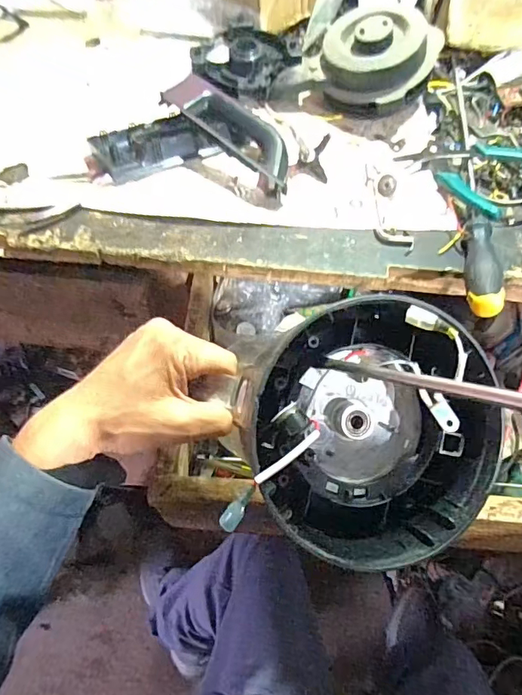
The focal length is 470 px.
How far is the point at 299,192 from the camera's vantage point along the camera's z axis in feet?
1.481

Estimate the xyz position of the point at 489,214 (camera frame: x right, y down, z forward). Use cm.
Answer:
(19.8, -11.5, 40.9)

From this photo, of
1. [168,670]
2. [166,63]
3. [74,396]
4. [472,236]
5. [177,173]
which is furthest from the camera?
[168,670]

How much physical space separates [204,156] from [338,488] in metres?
0.357

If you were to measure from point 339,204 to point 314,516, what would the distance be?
298mm

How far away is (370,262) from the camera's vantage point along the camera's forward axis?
1.334ft

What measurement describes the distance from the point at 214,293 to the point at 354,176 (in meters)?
0.201

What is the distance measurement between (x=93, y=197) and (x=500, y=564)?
902 mm

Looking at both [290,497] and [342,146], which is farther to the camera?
[342,146]

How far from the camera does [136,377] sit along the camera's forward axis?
0.980 feet

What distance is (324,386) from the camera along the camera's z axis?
0.277 m

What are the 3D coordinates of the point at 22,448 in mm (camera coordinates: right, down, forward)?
(-146, 62, 288)

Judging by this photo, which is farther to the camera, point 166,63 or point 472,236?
point 166,63

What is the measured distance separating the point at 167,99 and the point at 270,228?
0.173 m

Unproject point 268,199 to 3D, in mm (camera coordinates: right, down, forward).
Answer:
(7, -140, 445)

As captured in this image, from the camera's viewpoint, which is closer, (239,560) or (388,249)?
(388,249)

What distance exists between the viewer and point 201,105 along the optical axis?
1.505ft

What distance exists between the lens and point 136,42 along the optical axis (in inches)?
23.51

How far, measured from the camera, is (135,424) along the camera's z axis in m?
0.294

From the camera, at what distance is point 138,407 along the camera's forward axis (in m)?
0.294

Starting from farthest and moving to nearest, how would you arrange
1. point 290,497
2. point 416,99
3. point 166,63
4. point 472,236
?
point 166,63, point 416,99, point 472,236, point 290,497

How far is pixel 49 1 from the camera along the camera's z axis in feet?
2.085

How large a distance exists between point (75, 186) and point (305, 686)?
1.860ft
